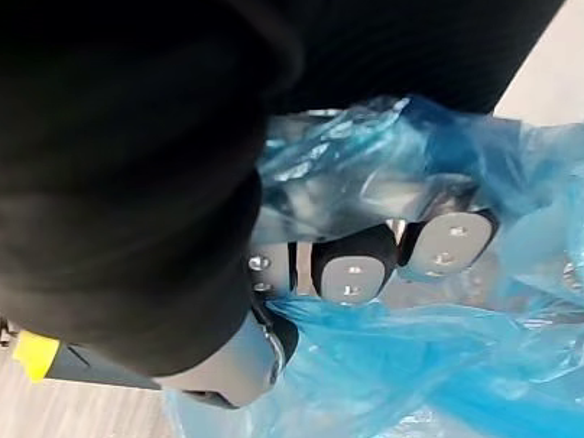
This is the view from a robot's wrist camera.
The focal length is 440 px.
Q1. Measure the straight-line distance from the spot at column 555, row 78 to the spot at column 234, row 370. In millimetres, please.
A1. 304 mm.

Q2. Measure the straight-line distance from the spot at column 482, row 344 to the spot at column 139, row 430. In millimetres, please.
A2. 1496 mm.

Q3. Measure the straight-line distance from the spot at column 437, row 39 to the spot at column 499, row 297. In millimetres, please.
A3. 126 mm.

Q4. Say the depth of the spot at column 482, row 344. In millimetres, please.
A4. 162 mm.

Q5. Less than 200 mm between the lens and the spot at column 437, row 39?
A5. Yes.

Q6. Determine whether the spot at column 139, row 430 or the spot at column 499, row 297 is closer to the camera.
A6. The spot at column 499, row 297.

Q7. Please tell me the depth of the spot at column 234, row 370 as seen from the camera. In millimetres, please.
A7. 98 mm.

